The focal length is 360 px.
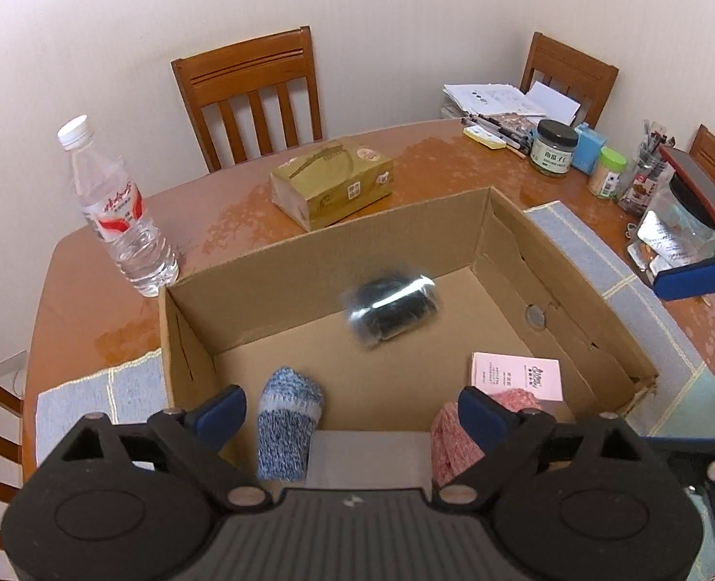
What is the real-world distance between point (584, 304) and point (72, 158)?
43.5cm

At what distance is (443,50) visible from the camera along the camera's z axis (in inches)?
39.38

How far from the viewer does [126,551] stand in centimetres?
3.4

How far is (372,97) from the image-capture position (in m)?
1.057

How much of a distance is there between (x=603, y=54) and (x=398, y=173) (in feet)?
3.330

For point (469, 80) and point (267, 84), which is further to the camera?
point (469, 80)

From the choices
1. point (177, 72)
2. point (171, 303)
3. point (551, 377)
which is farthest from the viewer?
point (177, 72)

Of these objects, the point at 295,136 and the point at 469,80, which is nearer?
the point at 295,136

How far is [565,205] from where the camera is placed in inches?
17.78

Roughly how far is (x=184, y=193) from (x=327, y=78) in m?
0.692

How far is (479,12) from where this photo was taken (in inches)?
35.93

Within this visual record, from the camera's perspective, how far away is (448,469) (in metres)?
0.207

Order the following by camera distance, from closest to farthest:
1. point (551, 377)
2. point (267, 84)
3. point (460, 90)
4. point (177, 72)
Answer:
point (551, 377) → point (177, 72) → point (267, 84) → point (460, 90)

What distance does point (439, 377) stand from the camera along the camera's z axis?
29.6 cm

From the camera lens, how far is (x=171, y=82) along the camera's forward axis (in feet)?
2.473

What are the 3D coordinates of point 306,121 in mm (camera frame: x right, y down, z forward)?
(-155, -518, 1007)

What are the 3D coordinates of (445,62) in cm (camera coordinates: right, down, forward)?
(30.4, -79.2, 103.9)

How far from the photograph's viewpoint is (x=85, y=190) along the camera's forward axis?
0.782 feet

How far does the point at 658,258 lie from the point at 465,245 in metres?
0.287

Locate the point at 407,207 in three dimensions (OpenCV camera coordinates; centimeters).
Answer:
(4.0, -6.5, 27.6)

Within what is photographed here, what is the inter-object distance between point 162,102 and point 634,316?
1.110 m

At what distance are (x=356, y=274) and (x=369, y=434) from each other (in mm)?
136

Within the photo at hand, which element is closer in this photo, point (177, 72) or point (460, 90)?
point (177, 72)
